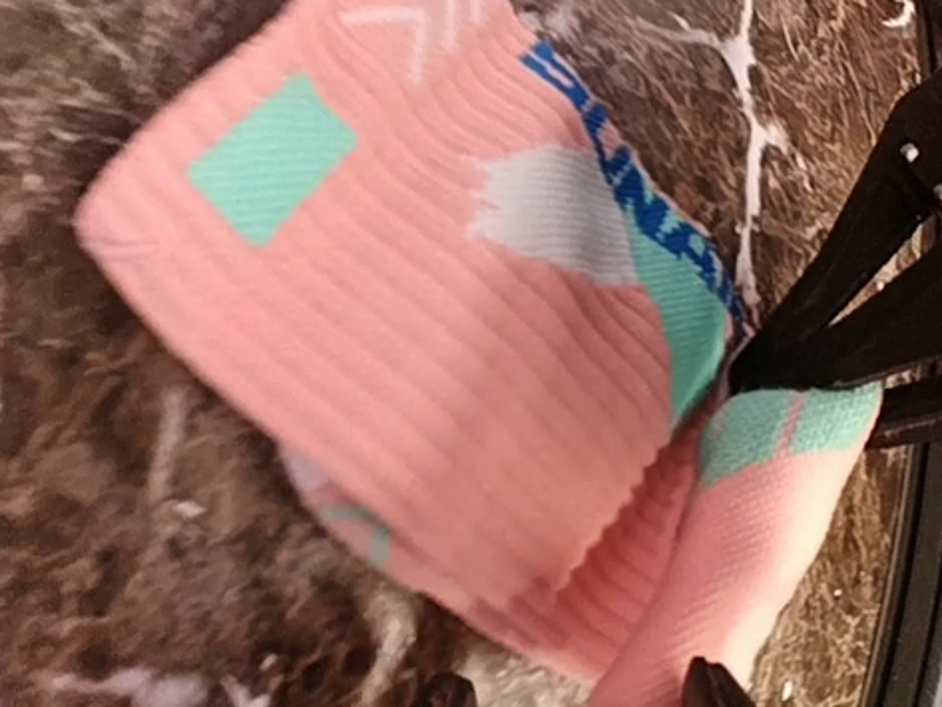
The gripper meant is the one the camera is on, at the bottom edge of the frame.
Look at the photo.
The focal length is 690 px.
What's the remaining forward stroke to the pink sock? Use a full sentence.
The approach depth from the fingertips to the pink sock is about 3.3 cm.
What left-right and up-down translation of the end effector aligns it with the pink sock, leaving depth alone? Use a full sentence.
Getting the TCP in line with the pink sock takes 2.1 cm to the left and 3.9 cm up.
